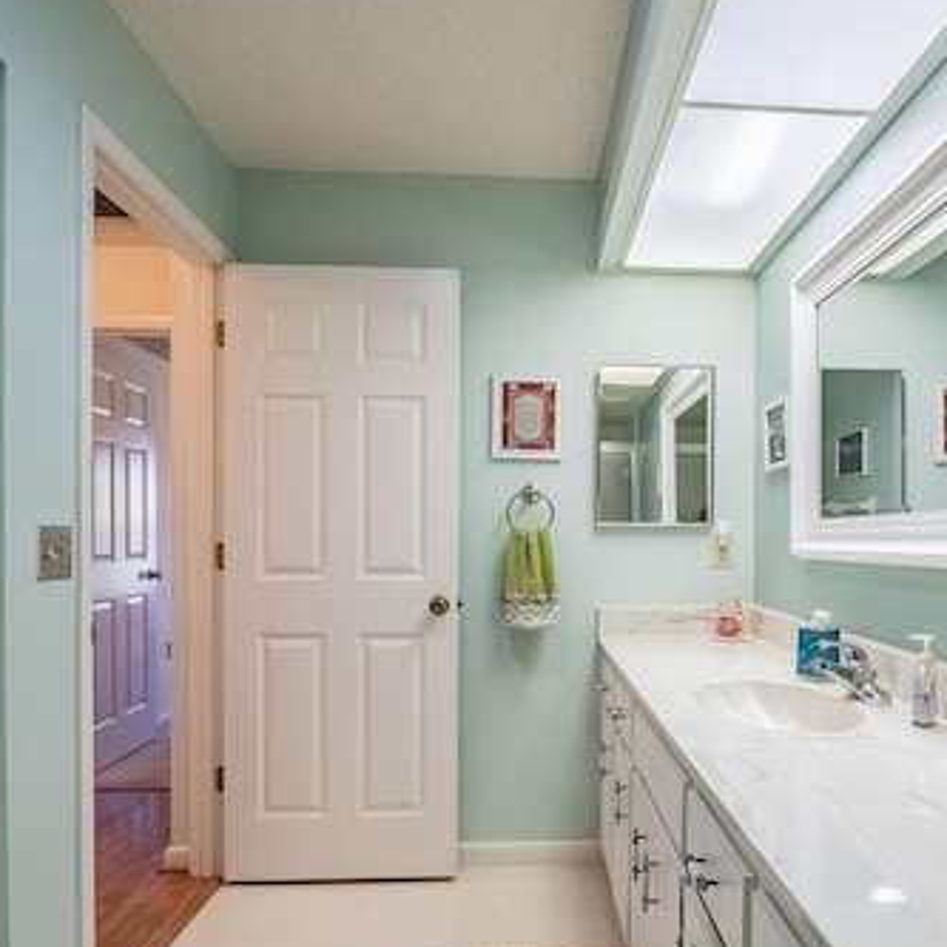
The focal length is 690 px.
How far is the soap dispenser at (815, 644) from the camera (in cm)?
161.3
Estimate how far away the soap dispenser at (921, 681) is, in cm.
125.9
